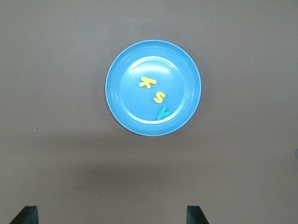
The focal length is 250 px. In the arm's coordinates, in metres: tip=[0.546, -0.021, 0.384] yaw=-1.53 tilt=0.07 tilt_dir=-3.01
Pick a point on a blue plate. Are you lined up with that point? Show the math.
Blue plate: at (182, 71)
Spot straight below the gripper: (123, 117)
Offset right in the image ≈ 0.128 m
Offset up in the image ≈ 0.094 m
Image right, in the arm's axes = (cos(yaw), sin(yaw)) = (cos(-1.53), sin(-1.53)) = (0.041, -0.999)
Image up, in the arm's axes = (-sin(yaw), cos(yaw)) = (0.999, 0.041)
Move = offset right · image right + offset up · image up = 0.128 · (0.041, -0.999) + 0.094 · (0.999, 0.041) = (0.099, -0.124) m
Goal = tip + move = (0.546, -0.021) + (0.099, -0.124) = (0.645, -0.145) m
Distance to move = √(0.099² + (-0.124)²) = 0.159 m
Lined up (within 0.02 m)? 0.159 ≥ 0.02, so no
